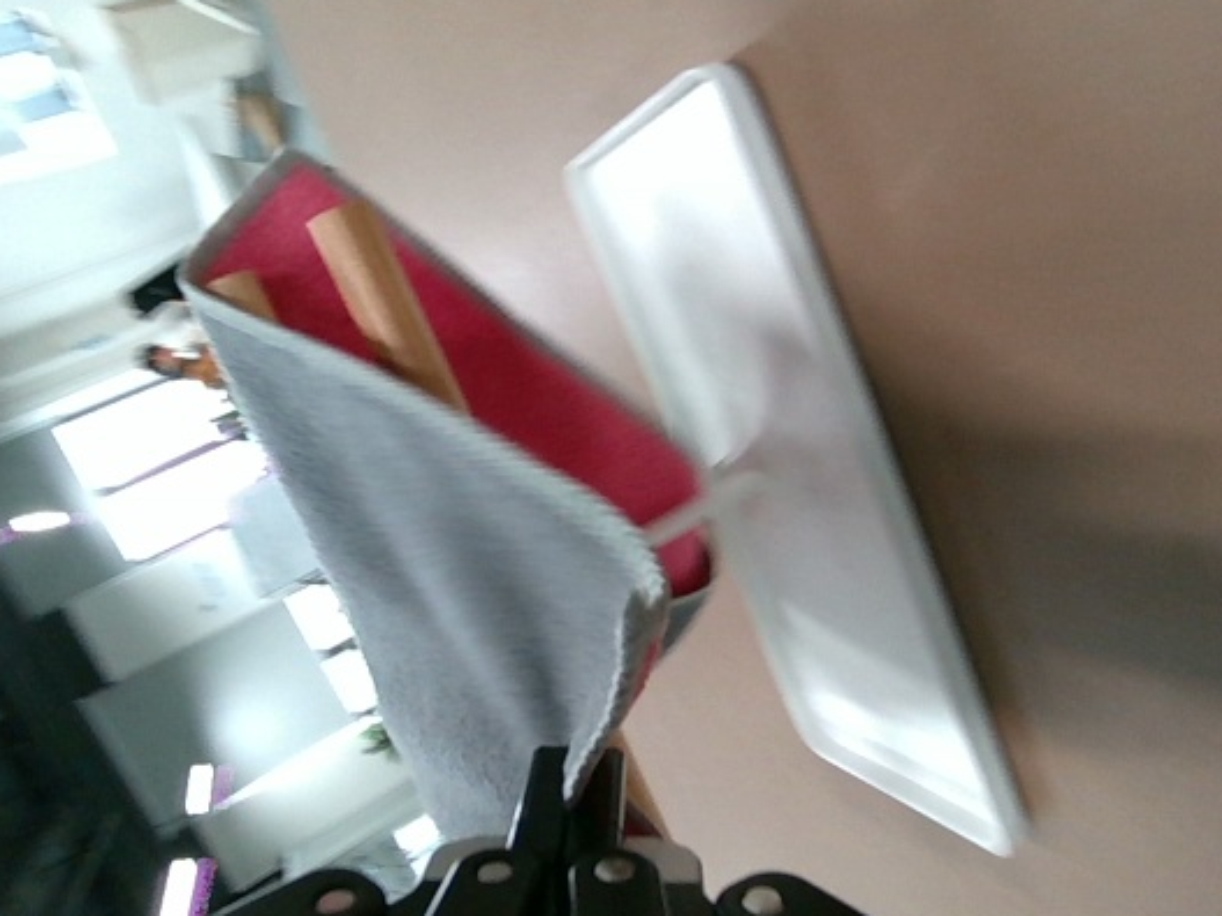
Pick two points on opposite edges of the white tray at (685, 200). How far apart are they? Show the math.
Real size ≈ 23.6 cm
Edges: (646, 105), (951, 830)
Size in the image = √((951 - 646)² + (830 - 105)²) = 787 px
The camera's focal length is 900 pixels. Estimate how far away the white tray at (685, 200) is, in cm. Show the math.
Depth = focal length × real size / size in the image = 900 × 23.6 / 787 = 27.0 cm
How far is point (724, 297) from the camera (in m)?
0.263
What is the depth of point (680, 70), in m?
0.233
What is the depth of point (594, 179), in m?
0.297
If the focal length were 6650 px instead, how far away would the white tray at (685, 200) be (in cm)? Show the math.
Depth = focal length × real size / size in the image = 6650 × 23.6 / 787 = 199.4 cm
